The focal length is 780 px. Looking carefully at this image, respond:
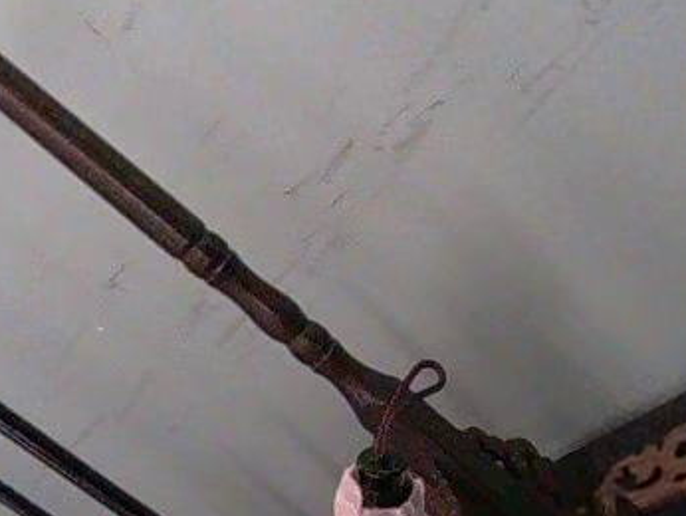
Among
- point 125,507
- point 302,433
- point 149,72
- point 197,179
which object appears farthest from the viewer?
point 302,433

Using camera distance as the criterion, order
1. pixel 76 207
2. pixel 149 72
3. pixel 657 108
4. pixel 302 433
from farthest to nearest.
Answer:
pixel 302 433 → pixel 76 207 → pixel 149 72 → pixel 657 108

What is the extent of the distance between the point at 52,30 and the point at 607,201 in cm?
23.3

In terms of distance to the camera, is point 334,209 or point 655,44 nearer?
point 655,44

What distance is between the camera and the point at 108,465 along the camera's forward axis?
0.47 metres

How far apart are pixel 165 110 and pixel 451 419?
0.661 ft

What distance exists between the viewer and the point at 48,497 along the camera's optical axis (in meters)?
0.51

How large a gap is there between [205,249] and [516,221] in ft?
0.50

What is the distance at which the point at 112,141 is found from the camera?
1.136 feet

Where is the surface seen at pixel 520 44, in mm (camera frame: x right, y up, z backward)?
(63, 75, -289)

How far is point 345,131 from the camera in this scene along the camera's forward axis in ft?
1.05

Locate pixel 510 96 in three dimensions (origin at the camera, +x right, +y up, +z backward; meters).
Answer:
(0.062, 0.059, -0.299)

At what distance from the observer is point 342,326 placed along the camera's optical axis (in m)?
0.38

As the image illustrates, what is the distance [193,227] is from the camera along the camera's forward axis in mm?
222

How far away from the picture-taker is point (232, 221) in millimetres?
356

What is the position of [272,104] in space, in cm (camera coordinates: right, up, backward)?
(-2.8, 6.1, -32.1)

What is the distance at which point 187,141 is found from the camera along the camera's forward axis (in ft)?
1.11

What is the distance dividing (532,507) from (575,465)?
13.1cm

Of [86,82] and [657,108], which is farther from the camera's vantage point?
[86,82]

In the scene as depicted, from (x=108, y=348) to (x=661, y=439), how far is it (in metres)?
0.28

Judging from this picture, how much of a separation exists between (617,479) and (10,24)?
318 millimetres

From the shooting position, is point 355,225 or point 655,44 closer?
point 655,44

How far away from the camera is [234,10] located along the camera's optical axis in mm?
304
